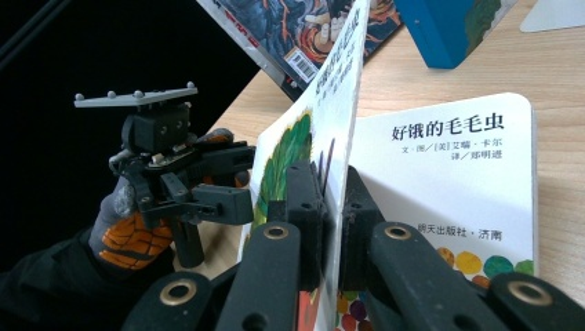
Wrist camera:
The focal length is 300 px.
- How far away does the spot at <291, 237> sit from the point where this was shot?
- ~2.6 inches
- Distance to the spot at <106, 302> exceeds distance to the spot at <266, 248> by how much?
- ~10.0 inches
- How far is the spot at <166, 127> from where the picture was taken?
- ~9.6 inches
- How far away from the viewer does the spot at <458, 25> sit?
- ~8.8 inches
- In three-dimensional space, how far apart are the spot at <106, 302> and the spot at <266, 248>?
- ~13.6 inches
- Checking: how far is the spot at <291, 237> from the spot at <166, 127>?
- ~8.3 inches
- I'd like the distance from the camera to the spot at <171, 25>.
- ~41.2 inches
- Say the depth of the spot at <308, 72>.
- ~13.3 inches
